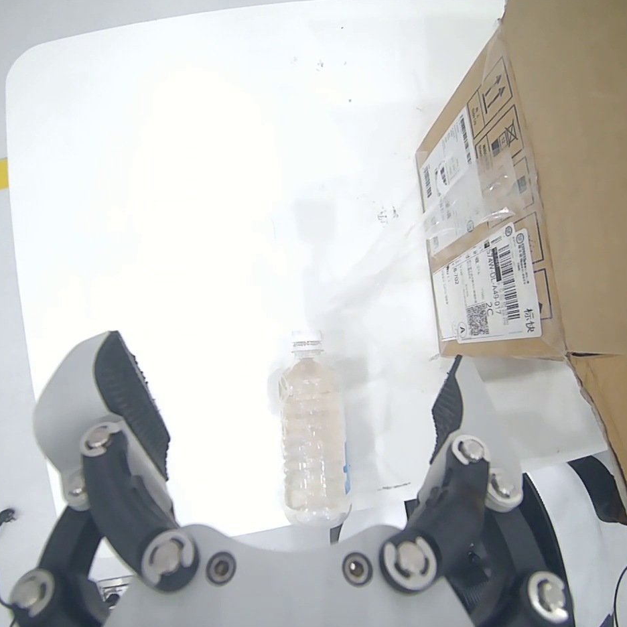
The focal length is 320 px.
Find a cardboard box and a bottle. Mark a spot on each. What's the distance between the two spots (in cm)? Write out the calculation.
Cardboard box: pixel (600, 95), depth: about 13.6 cm
Bottle: pixel (317, 498), depth: about 27.8 cm
Difference in the image plane: about 28.3 cm
Depth difference = 27.8 - 13.6 = 14.2 cm
Distance = sqrt(difference in the image plane^2 + depth difference^2) = sqrt(28.3^2 + 14.2^2) = 31.7 cm
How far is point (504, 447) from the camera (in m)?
0.087
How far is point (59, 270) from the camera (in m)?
0.336
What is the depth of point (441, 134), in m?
0.299
